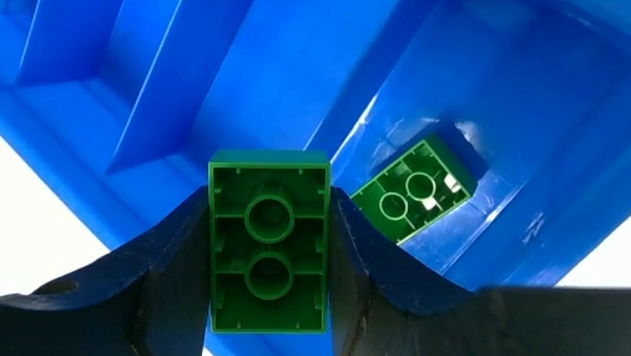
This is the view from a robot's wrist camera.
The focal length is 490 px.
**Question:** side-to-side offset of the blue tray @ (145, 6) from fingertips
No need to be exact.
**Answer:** Left 8 centimetres.

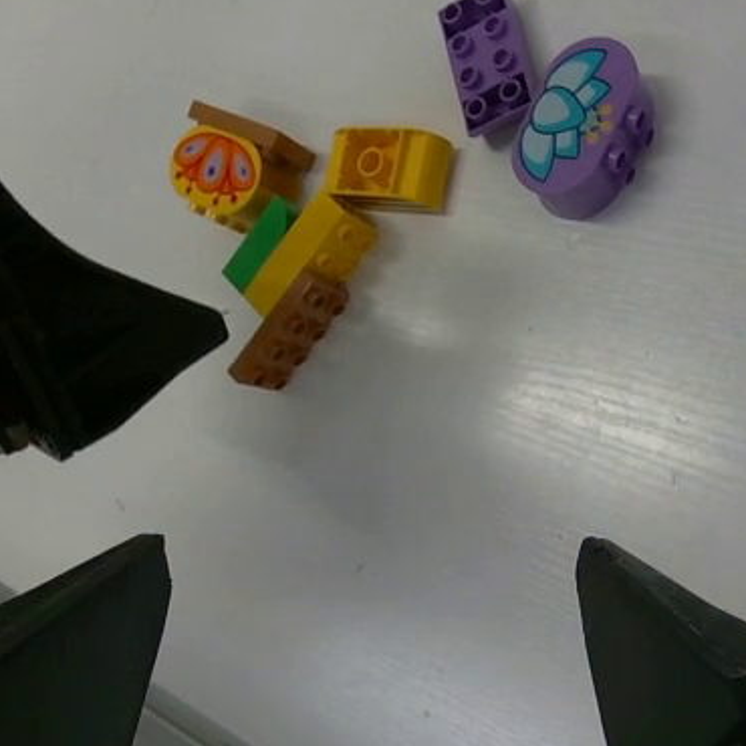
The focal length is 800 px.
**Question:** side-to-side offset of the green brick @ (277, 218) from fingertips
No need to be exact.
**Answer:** Left 5 centimetres.

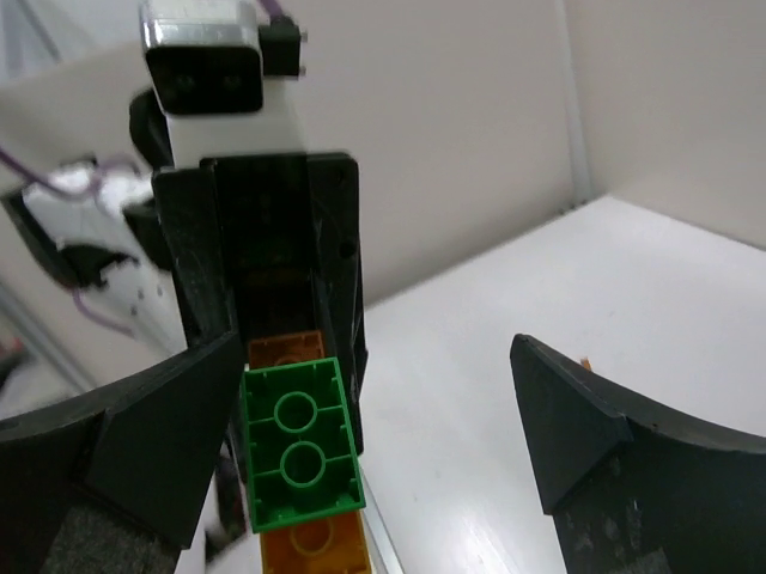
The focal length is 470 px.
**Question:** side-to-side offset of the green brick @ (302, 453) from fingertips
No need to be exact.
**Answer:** Left 2 centimetres.

